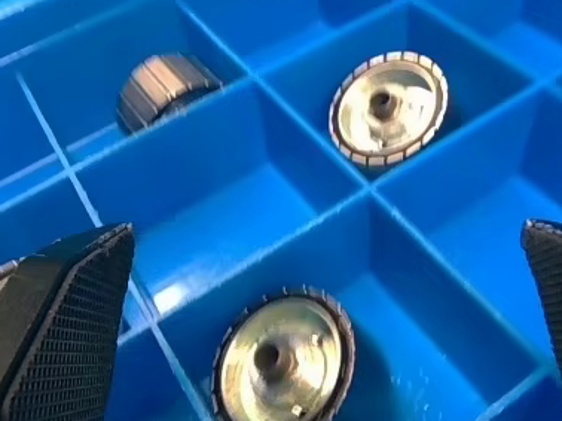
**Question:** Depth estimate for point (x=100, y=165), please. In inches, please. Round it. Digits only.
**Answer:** 6

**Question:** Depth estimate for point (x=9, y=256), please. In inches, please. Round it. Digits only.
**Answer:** 6

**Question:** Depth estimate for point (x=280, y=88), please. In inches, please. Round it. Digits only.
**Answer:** 7

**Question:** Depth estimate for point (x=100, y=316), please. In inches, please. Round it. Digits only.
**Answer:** 3

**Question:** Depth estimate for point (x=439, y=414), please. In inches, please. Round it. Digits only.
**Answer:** 5

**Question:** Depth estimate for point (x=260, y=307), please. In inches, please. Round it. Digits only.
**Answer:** 5

